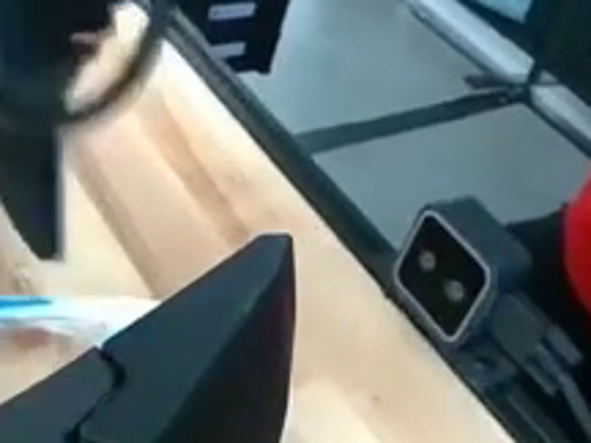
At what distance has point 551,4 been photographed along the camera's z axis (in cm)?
229.5

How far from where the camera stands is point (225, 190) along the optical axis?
431 millimetres

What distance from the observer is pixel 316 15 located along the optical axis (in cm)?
239.3

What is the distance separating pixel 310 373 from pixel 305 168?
0.130 m

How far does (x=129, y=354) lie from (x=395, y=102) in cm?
210.5

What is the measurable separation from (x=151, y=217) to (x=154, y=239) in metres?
0.014

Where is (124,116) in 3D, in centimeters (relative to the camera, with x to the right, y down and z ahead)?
(-8.5, -5.4, 45.6)

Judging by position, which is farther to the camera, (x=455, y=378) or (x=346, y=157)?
(x=346, y=157)

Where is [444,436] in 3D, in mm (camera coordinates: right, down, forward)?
(59, 84, 352)

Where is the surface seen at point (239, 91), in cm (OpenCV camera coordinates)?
(-3.0, -7.3, 49.5)

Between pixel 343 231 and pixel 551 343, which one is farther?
pixel 343 231

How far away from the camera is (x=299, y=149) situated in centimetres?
46.9

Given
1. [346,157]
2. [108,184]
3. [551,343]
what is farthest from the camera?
[346,157]

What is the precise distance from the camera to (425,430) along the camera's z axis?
13.84 inches

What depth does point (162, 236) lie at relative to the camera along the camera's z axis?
0.400 m

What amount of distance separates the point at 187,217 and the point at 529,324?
0.526 ft

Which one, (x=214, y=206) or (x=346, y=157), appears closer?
(x=214, y=206)

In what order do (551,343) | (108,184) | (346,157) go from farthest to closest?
(346,157)
(108,184)
(551,343)

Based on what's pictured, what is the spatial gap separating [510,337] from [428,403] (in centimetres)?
4.2

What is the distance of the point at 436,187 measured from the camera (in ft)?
6.282

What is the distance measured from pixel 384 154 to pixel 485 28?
0.741 metres

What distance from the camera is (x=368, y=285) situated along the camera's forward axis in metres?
0.404

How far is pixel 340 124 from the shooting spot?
6.616 feet
